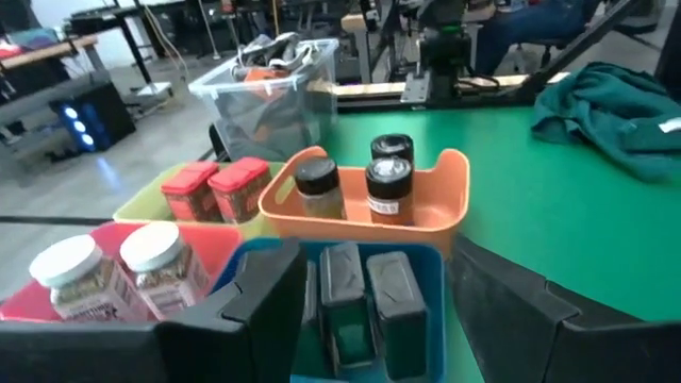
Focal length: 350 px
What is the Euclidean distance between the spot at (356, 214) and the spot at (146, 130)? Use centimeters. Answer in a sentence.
It comes to 373.3 centimeters.

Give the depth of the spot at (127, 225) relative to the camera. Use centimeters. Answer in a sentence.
That's 38.3 centimeters.

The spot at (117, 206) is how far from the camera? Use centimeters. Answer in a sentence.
It's about 229.1 centimeters away.

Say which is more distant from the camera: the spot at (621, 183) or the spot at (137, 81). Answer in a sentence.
I'd go with the spot at (137, 81).

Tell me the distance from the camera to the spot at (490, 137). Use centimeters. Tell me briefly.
Roughly 57.4 centimeters.

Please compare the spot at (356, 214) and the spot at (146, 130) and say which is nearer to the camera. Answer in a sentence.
The spot at (356, 214) is closer.

